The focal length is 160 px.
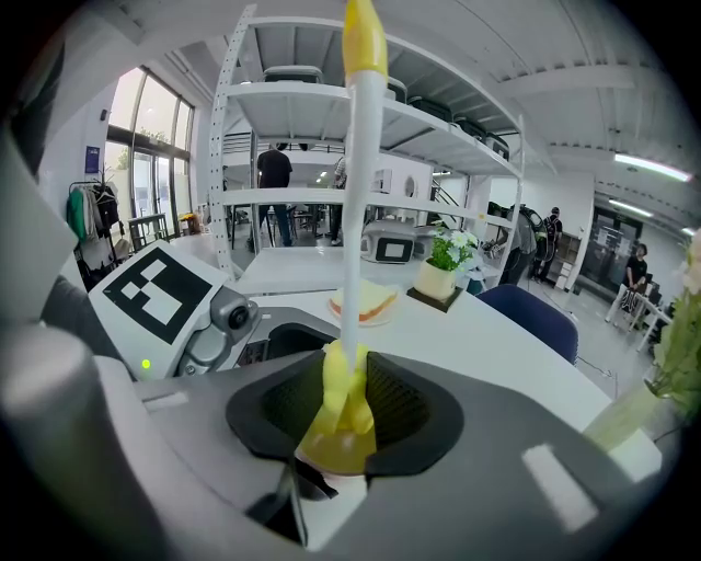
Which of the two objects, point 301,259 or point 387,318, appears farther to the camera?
point 301,259

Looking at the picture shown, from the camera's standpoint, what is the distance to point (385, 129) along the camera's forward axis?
75.5cm

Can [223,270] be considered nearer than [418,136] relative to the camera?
Yes

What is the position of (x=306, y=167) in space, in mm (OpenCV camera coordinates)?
(-1333, -3246, 4376)

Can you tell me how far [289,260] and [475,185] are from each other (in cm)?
185.8

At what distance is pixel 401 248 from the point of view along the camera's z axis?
956 millimetres

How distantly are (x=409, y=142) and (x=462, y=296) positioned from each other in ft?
3.344

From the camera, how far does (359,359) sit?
0.350 feet

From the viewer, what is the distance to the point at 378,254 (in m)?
0.946

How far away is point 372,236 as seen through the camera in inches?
36.44

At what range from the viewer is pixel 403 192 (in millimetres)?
3732

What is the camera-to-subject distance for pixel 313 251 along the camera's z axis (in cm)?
109.9

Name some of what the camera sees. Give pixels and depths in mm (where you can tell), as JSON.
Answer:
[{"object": "brush", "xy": [353, 220]}, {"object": "potted plant", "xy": [445, 263], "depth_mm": 341}, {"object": "blue chair", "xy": [532, 312]}]

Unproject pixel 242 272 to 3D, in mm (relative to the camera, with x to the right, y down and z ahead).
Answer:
(-511, -10, 699)

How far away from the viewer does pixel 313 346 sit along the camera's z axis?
0.157 metres

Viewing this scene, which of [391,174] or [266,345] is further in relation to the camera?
[391,174]

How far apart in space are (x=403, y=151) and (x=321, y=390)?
1.469m

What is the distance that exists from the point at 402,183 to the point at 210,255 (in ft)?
14.491
